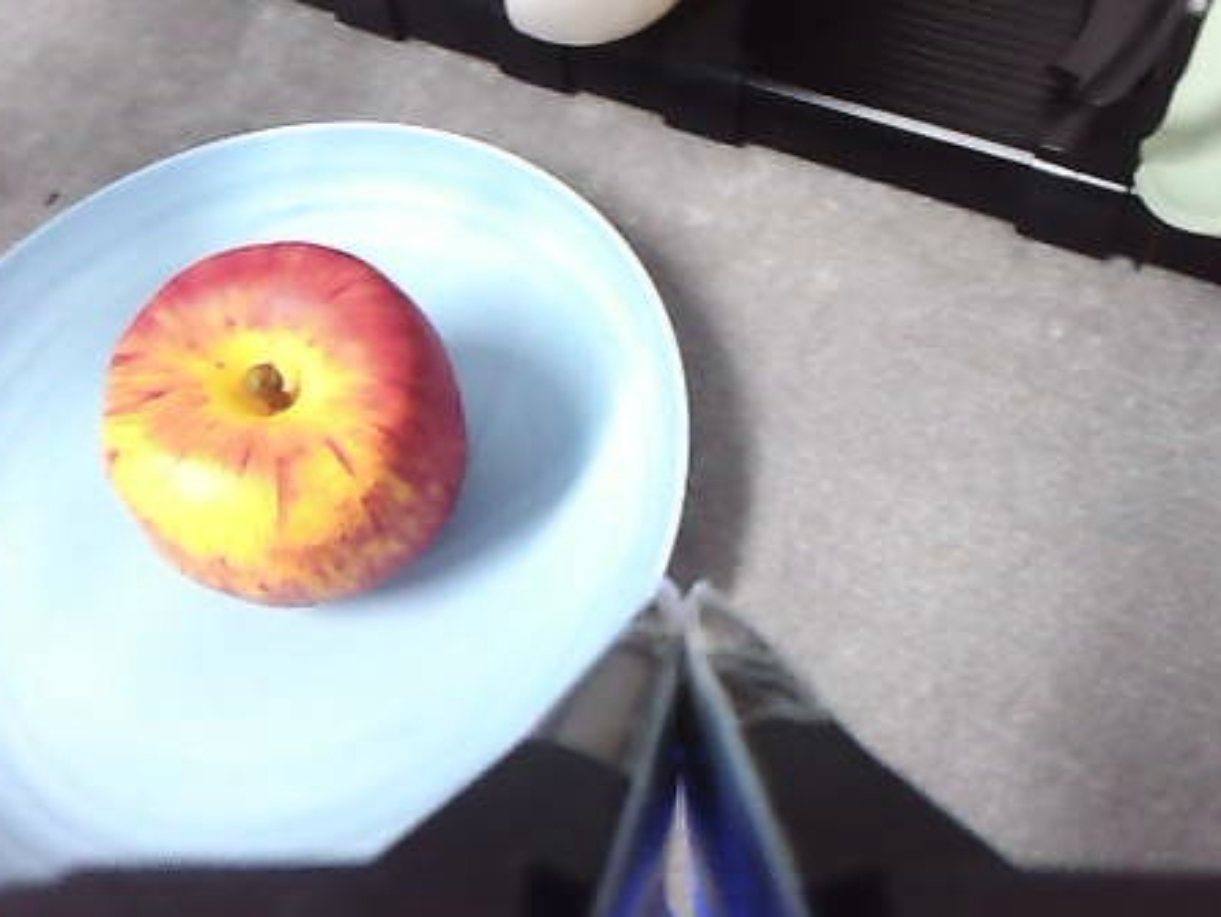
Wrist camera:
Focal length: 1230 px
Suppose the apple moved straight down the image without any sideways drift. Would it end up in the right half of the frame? no
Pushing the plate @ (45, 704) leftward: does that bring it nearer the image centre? no
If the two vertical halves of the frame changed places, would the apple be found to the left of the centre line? no
